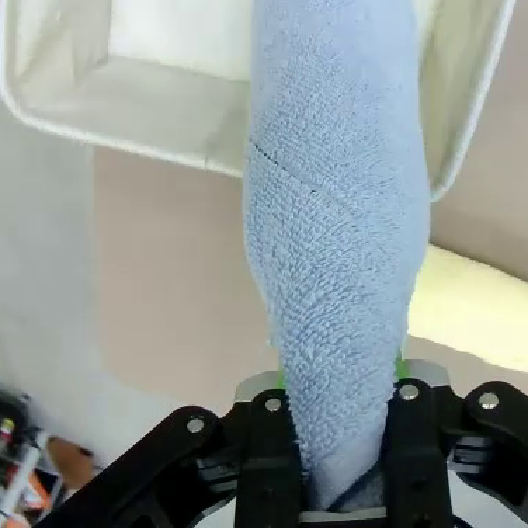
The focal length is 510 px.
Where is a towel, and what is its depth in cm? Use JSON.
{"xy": [330, 207], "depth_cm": 13.1}
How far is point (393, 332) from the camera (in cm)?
11.8
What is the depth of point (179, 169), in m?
0.456
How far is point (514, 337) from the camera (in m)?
0.416
